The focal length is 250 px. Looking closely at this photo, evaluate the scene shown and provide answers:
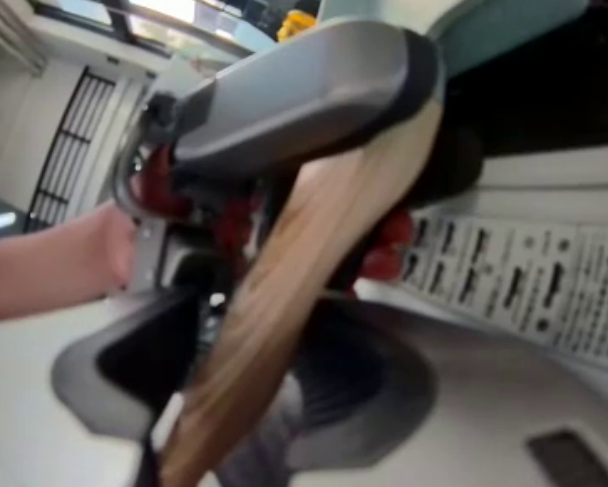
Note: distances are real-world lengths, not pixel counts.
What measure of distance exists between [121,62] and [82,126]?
63.80 inches

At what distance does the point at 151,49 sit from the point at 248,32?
190.4 cm

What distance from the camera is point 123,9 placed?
1.573 m

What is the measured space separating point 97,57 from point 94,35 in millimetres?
431

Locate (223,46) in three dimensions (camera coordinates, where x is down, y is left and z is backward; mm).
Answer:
(-2330, 859, -2291)

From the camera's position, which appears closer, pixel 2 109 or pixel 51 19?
pixel 51 19

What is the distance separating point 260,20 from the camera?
85.3 cm

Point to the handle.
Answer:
(280, 281)

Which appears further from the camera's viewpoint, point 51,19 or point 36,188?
point 36,188

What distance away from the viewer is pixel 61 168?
3221 millimetres

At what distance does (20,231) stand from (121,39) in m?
4.487

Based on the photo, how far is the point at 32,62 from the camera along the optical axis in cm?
211.7

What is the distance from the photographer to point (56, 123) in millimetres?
2921

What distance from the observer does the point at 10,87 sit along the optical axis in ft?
7.072

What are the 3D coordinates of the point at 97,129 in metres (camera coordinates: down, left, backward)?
(-1.878, 3.655, -3.216)

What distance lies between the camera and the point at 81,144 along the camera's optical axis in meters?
3.288

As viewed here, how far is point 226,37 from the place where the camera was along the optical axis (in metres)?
2.158
